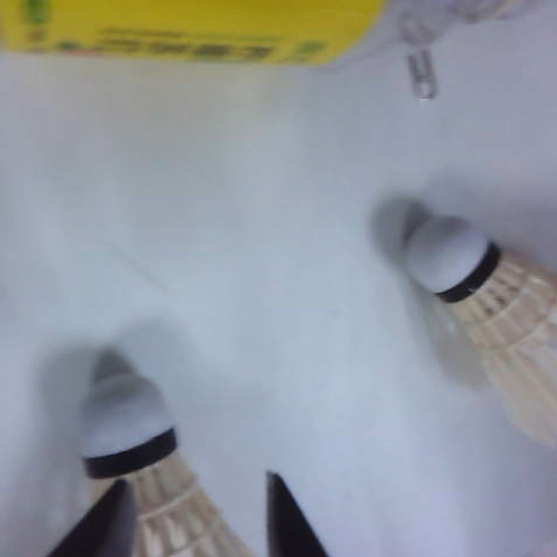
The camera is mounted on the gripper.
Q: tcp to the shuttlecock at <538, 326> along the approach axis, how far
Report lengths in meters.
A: 0.082 meters
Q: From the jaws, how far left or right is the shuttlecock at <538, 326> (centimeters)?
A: right 10.3 centimeters
